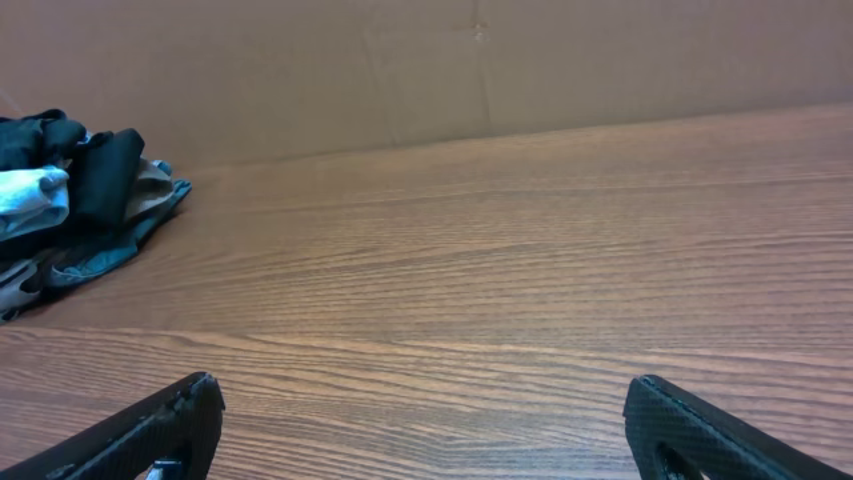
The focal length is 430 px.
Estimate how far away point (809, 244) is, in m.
0.328
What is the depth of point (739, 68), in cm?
51.0
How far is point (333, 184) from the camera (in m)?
0.594
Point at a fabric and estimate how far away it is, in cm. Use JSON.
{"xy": [104, 168], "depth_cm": 52.1}
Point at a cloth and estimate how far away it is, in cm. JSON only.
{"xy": [33, 191], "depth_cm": 42.0}
